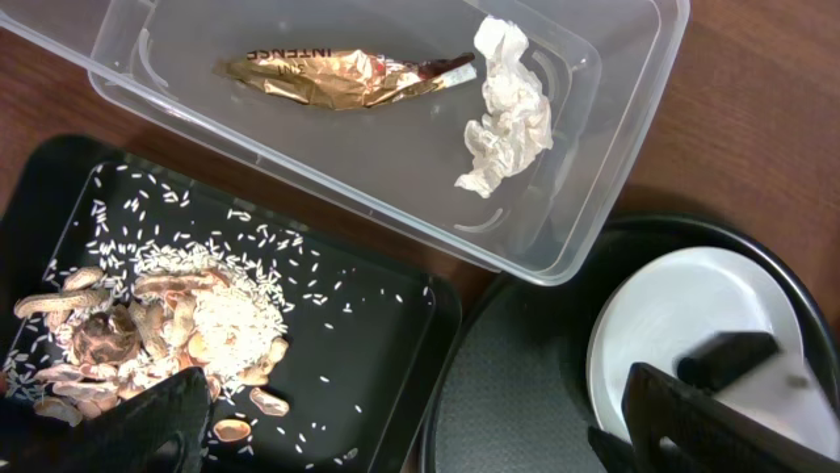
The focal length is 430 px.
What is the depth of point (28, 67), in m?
0.276
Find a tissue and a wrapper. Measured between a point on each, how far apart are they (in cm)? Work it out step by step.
Tissue: at (505, 138), depth ≈ 27.9 cm
Wrapper: at (334, 79), depth ≈ 27.8 cm
Offset in the image plane ≈ 11.9 cm
Depth offset = 27.9 - 27.8 = 0.1 cm
Total distance = sqrt(offset in the image plane^2 + depth offset^2) = sqrt(11.9^2 + 0.1^2) = 11.9 cm
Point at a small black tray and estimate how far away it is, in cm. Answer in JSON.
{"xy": [383, 350], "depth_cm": 31.2}
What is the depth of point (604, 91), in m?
0.292
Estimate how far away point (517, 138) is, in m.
0.279
